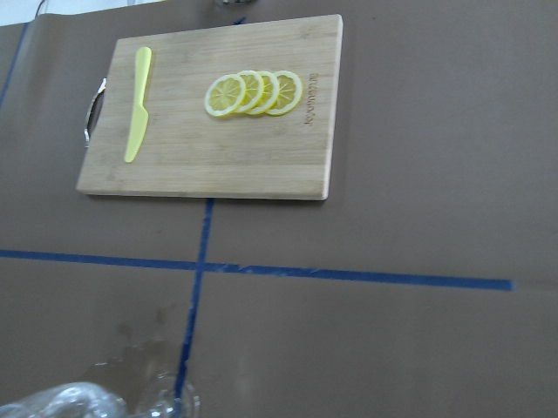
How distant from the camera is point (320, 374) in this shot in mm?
401

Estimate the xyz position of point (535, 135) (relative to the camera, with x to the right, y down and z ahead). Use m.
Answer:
(0.264, -0.075, 0.415)

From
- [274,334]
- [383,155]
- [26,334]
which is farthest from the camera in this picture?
[26,334]

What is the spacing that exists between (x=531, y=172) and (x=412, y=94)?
5.93 inches

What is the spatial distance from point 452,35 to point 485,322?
32.6 centimetres

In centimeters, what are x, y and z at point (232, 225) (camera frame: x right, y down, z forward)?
(-5.6, 2.1, 47.5)

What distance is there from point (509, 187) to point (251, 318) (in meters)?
0.30

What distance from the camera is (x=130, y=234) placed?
1.665ft

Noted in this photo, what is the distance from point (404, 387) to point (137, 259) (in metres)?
0.33

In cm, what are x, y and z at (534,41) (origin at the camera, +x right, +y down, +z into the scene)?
(28.3, -18.5, 44.5)

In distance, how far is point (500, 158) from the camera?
16.44 inches

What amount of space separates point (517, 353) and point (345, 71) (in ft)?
1.16

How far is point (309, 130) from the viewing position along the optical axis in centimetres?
46.8

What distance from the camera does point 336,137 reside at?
0.47 meters

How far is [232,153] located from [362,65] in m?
0.19

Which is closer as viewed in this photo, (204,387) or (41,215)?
(204,387)

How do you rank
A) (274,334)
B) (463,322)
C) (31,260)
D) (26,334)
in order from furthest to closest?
(31,260), (26,334), (274,334), (463,322)

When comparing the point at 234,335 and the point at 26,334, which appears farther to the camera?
the point at 26,334

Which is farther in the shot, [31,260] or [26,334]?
[31,260]

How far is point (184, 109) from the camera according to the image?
524 mm

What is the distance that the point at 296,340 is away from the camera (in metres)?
0.42

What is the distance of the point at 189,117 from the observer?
20.38 inches

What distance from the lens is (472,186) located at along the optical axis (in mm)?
417
